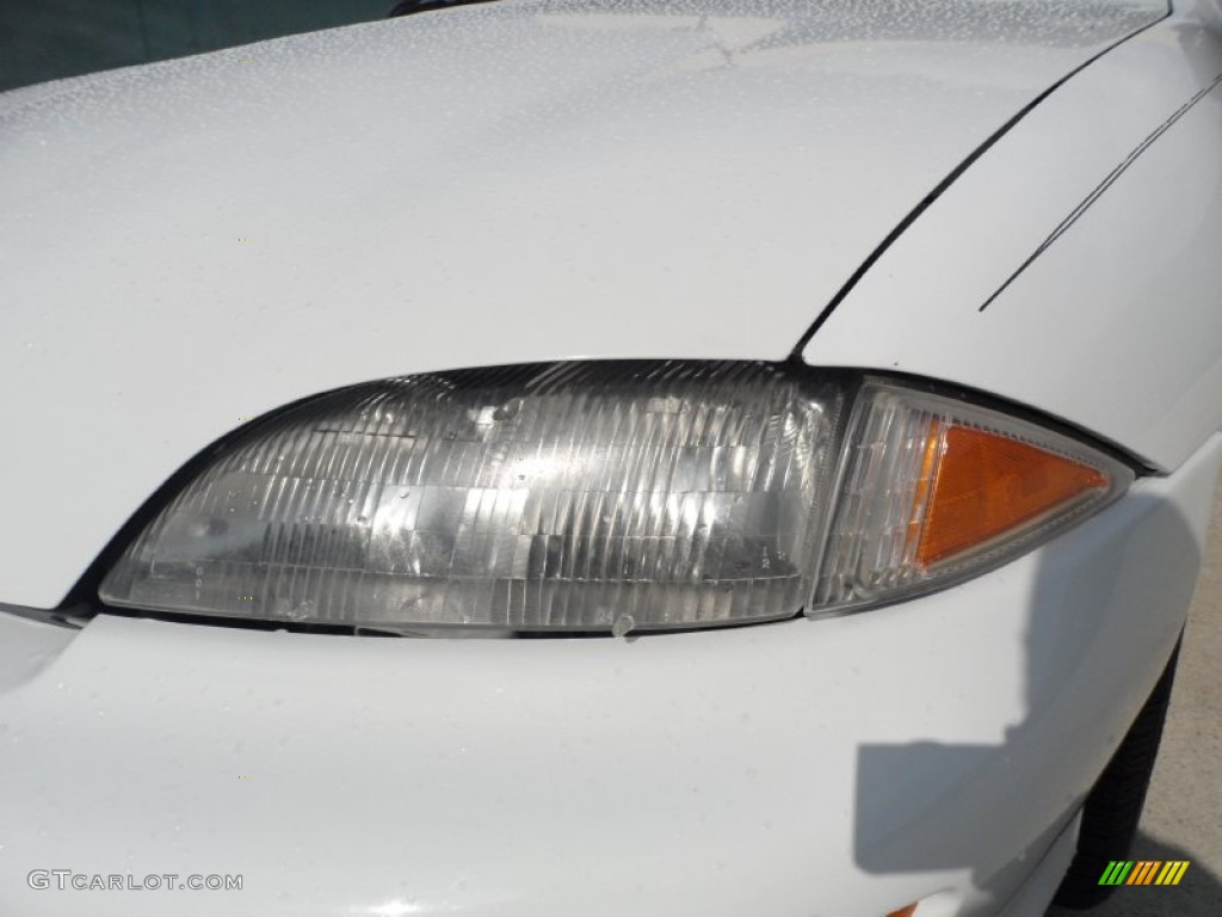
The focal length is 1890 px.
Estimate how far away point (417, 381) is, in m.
1.019
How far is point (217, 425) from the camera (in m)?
1.015
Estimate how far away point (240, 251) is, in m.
1.092
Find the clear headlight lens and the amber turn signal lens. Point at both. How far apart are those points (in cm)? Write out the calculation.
Clear headlight lens: pixel (608, 502), depth ≈ 100.8 cm
Amber turn signal lens: pixel (988, 490), depth ≈ 102.6 cm
Offset across the image ≈ 20.7 cm
Depth offset = 102.6 - 100.8 = 1.8 cm
Distance = √(offset across the image² + depth offset²) = √(20.7² + 1.8²) = 20.8 cm
